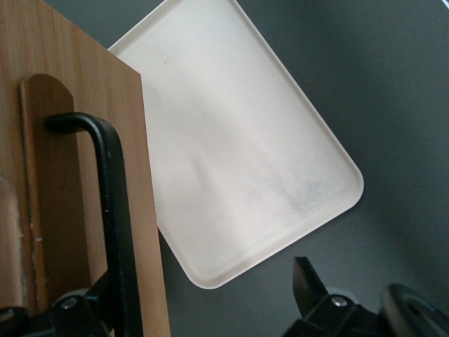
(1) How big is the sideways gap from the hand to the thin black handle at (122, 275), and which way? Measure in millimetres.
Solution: 35 millimetres left.
